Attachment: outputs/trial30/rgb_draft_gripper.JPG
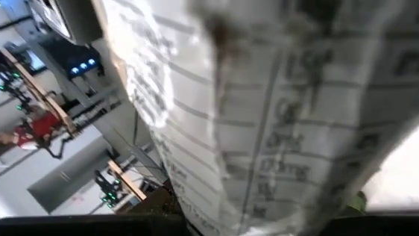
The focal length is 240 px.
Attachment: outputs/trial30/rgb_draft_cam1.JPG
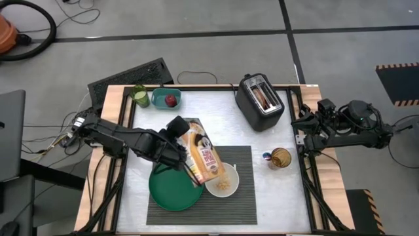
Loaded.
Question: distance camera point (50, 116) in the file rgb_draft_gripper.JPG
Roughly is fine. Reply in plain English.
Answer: Its depth is about 3.0 meters.

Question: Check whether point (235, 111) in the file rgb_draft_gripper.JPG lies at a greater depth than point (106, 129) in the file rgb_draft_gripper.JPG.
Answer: No.

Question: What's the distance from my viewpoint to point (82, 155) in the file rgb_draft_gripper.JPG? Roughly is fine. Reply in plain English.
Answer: That's 3.7 meters.

